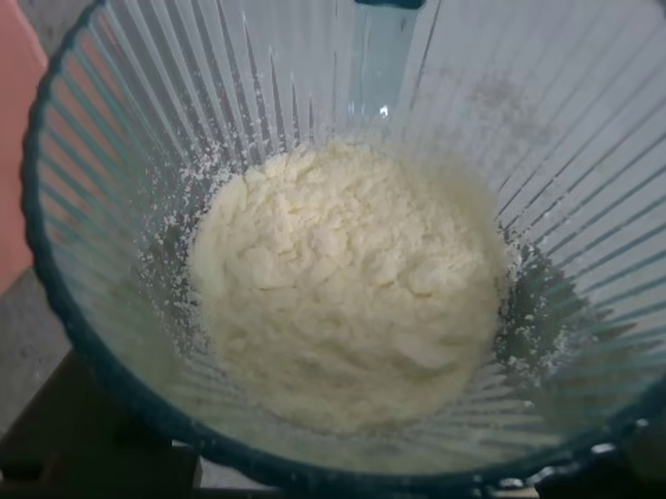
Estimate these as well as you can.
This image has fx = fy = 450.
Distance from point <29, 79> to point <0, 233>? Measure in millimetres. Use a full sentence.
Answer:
Point <29, 79> lies at a distance from point <0, 233> of about 53 millimetres.
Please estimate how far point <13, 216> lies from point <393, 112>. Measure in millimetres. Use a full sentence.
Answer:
The vector from point <13, 216> to point <393, 112> has a length of 125 millimetres.
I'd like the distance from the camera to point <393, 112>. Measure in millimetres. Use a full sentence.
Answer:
Point <393, 112> appears at a camera distance of 126 millimetres.
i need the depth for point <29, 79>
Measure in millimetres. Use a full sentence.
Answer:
Point <29, 79> lies at roughly 145 millimetres from the camera.
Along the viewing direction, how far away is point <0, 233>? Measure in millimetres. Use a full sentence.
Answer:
From the lens, point <0, 233> is about 138 millimetres away.
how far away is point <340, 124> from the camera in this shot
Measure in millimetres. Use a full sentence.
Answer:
The picture puts point <340, 124> at a depth of 127 millimetres.
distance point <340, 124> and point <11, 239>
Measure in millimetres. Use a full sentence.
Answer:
In the real scene, point <340, 124> and point <11, 239> are separated by 109 millimetres, point to point.
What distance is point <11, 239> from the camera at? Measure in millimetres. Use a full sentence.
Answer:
The distance from the camera to point <11, 239> is 136 millimetres.
